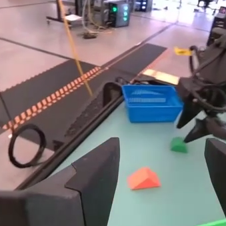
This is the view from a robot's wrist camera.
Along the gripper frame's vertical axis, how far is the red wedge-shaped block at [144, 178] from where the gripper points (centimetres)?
19.3 cm down
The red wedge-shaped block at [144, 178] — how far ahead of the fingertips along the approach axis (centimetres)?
23.3 cm
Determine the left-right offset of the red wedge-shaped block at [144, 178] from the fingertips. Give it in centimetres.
0.7 cm to the left
